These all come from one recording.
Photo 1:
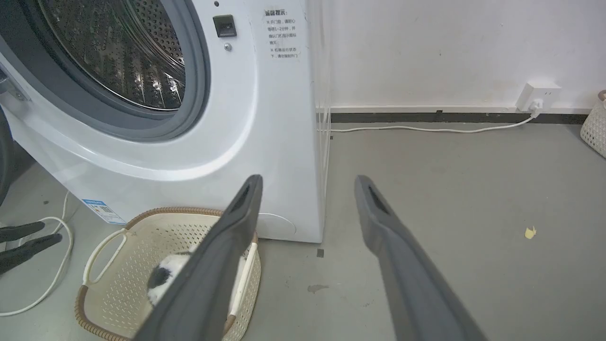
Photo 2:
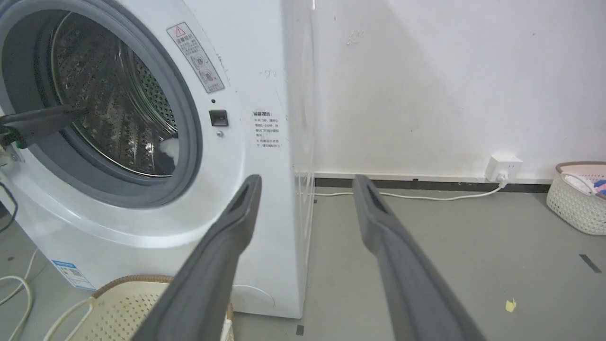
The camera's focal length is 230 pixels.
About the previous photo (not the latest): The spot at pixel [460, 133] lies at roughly 81.3 centimeters from the camera.
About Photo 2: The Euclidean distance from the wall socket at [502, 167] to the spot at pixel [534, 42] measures 40.8 centimeters.
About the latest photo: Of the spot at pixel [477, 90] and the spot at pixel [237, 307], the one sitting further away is the spot at pixel [477, 90].
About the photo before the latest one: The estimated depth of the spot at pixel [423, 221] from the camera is 59.6 centimeters.
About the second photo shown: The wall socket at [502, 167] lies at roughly 81.5 centimeters from the camera.
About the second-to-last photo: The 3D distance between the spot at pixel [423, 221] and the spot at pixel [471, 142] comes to 39.2 centimeters.
